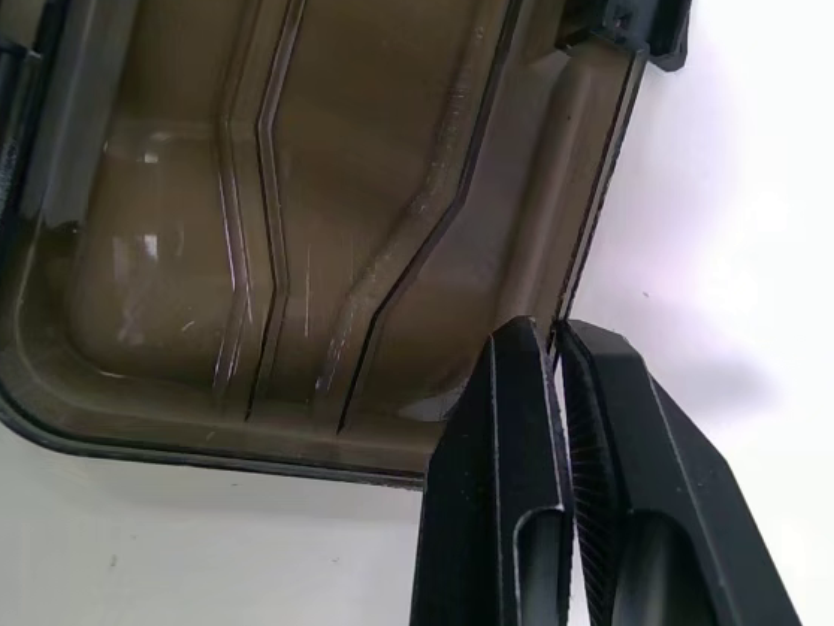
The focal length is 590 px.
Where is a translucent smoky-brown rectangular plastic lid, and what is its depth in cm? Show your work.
Location: (319, 162)
Endpoints: (29, 168), (590, 224)
Size in pixels = √((590 − 29)² + (224 − 168)²) = 564 px
True size ≈ 9.1 cm
Depth = focal length × true size / size in pixels = 590 × 9.1 / 564 = 9.5 cm
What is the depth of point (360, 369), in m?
0.102
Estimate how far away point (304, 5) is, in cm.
9.4
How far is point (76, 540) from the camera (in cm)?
9.1
